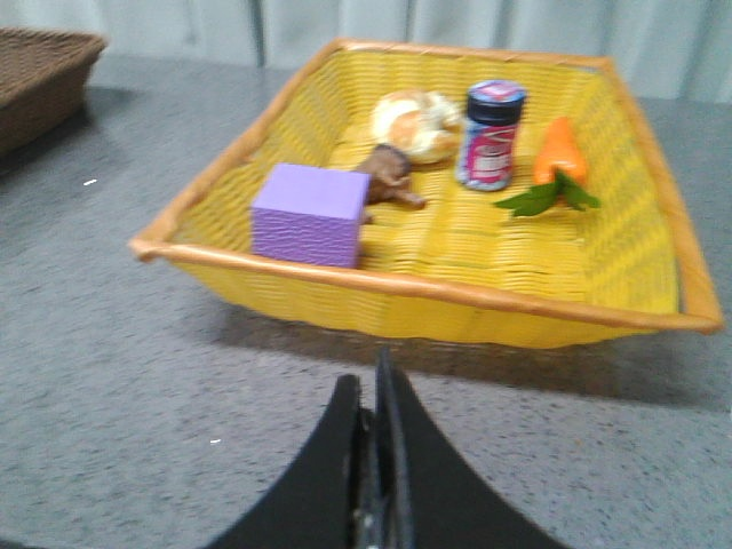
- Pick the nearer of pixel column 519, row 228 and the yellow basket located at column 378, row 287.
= yellow basket located at column 378, row 287
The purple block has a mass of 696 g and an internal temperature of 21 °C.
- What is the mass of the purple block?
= The mass of the purple block is 696 g.
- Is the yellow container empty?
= No, it is not.
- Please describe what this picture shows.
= A yellow basket with a brown rim holds a purple block, a small jar, an orange carrot-like item and other small objects on a speckled gray surface, with dark gripper fingers in the foreground.
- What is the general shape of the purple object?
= A rectangular block
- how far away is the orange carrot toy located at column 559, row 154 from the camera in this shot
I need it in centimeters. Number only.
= 44
